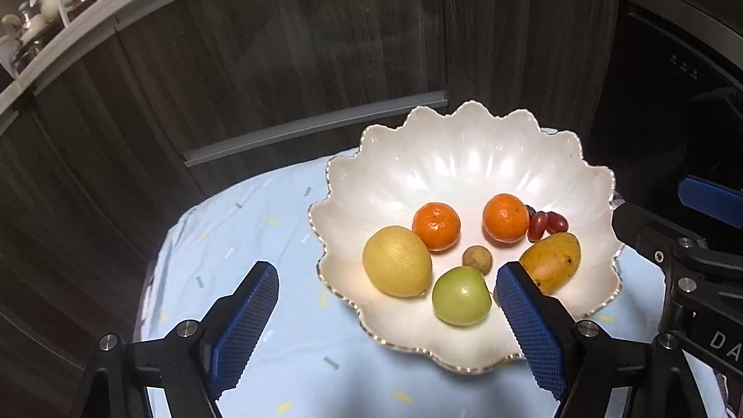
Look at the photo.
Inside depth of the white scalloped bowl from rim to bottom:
6 centimeters
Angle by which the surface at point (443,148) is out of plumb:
40 deg
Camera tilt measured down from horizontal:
50 deg
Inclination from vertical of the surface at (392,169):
42 deg
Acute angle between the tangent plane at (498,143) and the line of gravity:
39 deg
